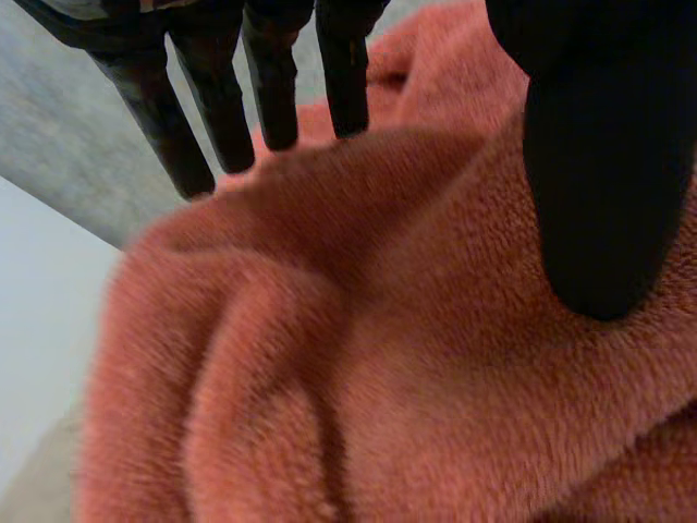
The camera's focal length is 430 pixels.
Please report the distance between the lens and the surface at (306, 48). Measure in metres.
0.501 metres.
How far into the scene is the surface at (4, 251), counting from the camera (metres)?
0.438 metres.
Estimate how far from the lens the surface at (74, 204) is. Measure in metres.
0.517 metres.
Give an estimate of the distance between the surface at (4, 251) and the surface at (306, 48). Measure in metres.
0.394 metres.
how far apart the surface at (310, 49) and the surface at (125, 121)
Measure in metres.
0.233 metres.
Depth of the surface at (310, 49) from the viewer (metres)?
0.502 metres.
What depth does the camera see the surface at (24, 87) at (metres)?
0.472 metres.
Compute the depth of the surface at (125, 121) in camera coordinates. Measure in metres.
0.497 metres.
